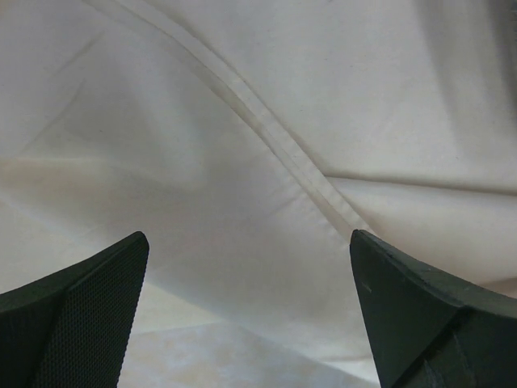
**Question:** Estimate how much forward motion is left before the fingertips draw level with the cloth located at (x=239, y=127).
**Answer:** 79 millimeters.

